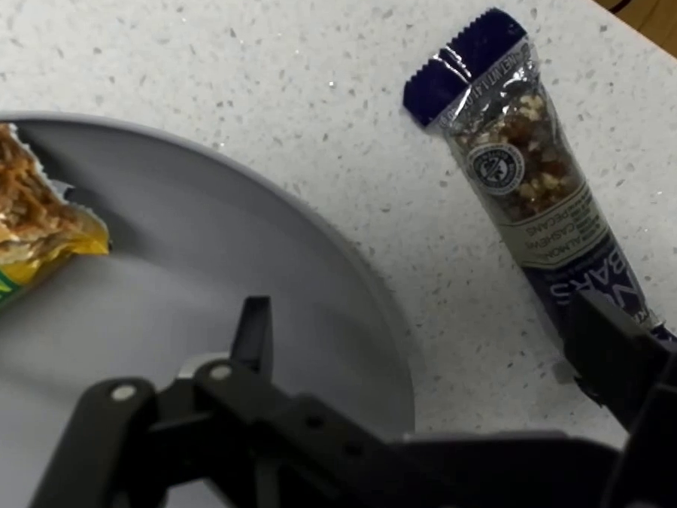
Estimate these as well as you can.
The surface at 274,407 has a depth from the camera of 99 mm.
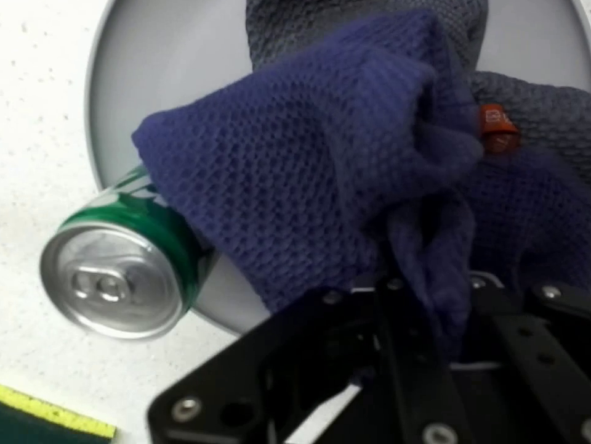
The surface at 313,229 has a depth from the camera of 141 mm.
